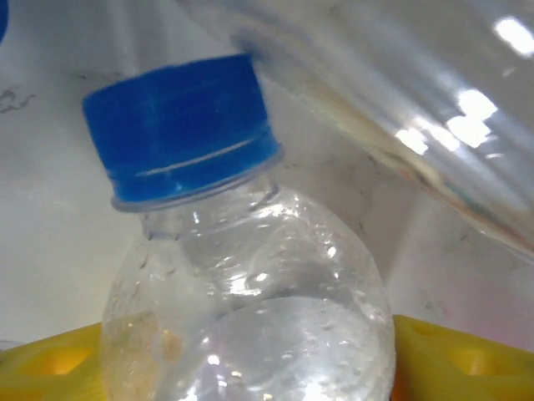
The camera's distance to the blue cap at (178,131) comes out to 71 mm.
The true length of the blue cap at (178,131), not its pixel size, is 42 mm.
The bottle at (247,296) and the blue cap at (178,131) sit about 38 mm from each other.
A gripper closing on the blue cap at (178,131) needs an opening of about 29 mm.
